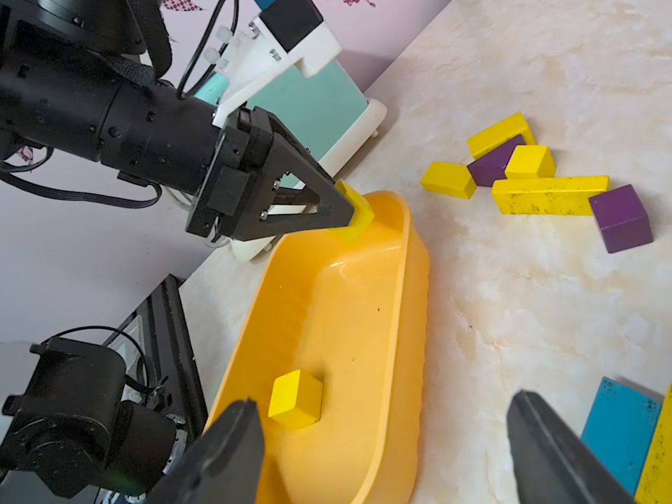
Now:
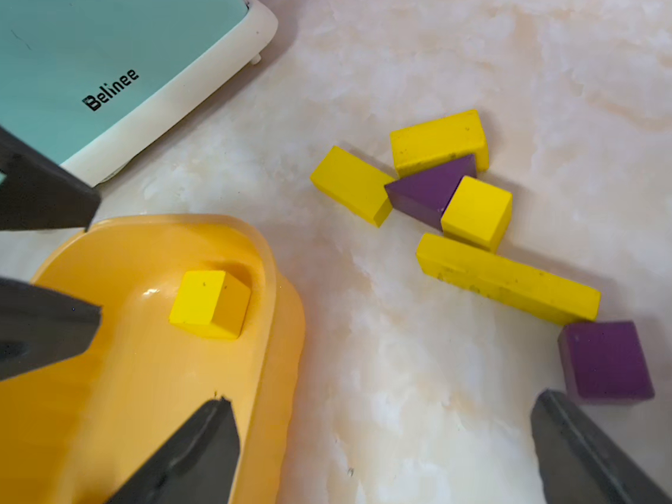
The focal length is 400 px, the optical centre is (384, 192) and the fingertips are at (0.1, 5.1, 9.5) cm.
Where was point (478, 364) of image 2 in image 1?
[545, 251]
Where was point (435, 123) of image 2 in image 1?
[494, 126]
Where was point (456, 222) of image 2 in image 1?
[514, 169]
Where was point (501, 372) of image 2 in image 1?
[561, 250]
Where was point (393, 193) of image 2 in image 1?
[473, 170]
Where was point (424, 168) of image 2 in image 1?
[491, 150]
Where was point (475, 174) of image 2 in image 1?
[524, 144]
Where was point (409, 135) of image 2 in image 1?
[479, 137]
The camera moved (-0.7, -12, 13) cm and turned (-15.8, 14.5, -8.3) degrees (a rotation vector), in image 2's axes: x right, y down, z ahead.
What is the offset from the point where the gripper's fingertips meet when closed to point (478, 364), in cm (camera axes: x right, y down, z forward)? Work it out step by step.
Match in image 1: (545, 251)
Lens distortion: small
Without the rotation = (545, 251) rotated by (15.8, -14.5, 8.3) degrees = (434, 154)
Parallax in y = 154 - 364 = -210 px
Pixels from centre = 154 - 192 = -38 px
Depth = (focal length * move down - pixels from centre * move ahead) / parallax = (400 * (-12) - (-38) * 13) / (-210) = (-4800 - (-494)) / (-210) = -4306 / (-210) = 20.5 cm
Right of the camera: about 4.9 cm
Down from the camera: about 8.2 cm
Offset = (right, down, depth) - fingertips = (4.9, 8.2, 20.5) - (0.1, 5.1, 9.5) = (4.8, 3.1, 11.0) cm
Between the fingers? no
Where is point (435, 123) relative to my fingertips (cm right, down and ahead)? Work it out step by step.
Match in image 1: (494, 126)
Lens distortion: small
Without the rotation = (494, 126) rotated by (15.8, -14.5, 8.3) degrees = (411, 20)
Parallax in y = 20 - 123 = -103 px
Pixels from centre = 20 - 192 = -172 px
Depth = (focal length * move down - pixels from centre * move ahead) / parallax = (400 * (-12) - (-172) * 13) / (-103) = (-4800 - (-2236)) / (-103) = -2564 / (-103) = 24.9 cm
Right of the camera: about 3.2 cm
Down from the camera: about -4.0 cm
Offset = (right, down, depth) - fingertips = (3.2, -4.0, 24.9) - (0.1, 5.1, 9.5) = (3.1, -9.1, 15.4) cm
Between the fingers? no
